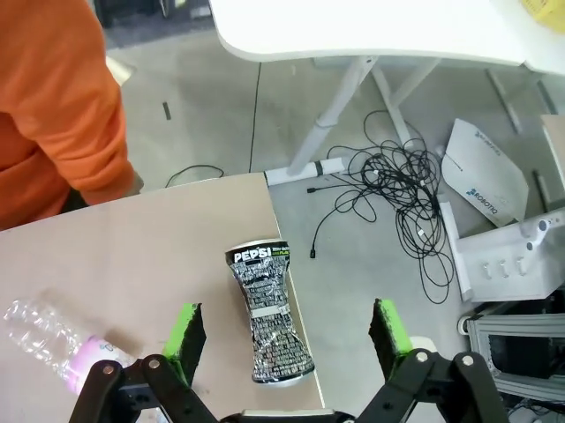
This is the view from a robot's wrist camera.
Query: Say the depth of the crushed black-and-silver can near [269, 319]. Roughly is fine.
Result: 0.23 metres.
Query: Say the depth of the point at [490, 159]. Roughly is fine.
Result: 1.37 metres.
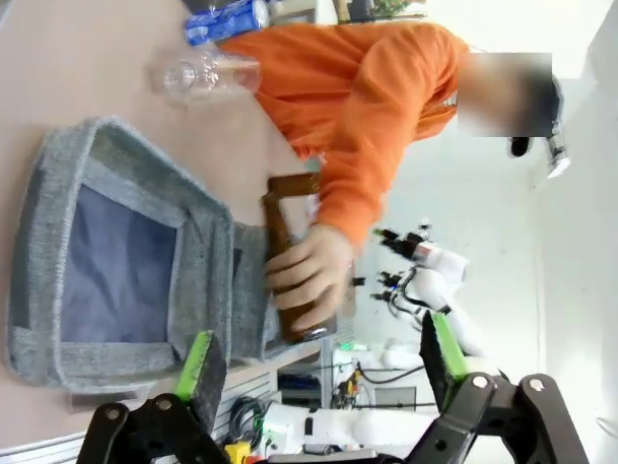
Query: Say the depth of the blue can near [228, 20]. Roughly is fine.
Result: 0.47 metres.
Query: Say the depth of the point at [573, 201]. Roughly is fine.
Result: 2.46 metres.
